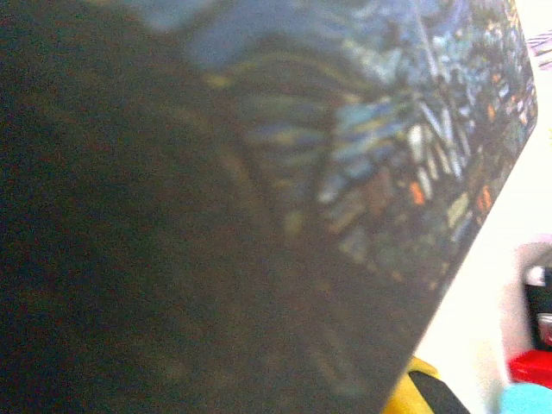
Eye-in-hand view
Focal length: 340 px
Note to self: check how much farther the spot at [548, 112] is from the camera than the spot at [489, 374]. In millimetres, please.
Behind the spot at [489, 374], at a greater camera distance, sits the spot at [548, 112], by 311 mm.

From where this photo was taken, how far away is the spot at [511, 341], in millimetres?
The distance from the camera to the spot at [511, 341] is 274 mm.

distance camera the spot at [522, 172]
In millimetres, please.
The z-distance from the camera to the spot at [522, 172] is 376 mm.

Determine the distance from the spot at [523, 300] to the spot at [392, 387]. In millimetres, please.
The 3D distance between the spot at [523, 300] and the spot at [392, 387] comes to 340 mm.

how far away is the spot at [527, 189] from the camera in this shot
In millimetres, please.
Relative to the camera, the spot at [527, 189] sits at a depth of 381 mm.

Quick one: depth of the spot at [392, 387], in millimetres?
As far as I can tell, the spot at [392, 387] is 58 mm from the camera.

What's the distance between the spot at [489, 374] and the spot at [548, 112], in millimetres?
In the real scene, the spot at [489, 374] and the spot at [548, 112] are separated by 510 mm, point to point.

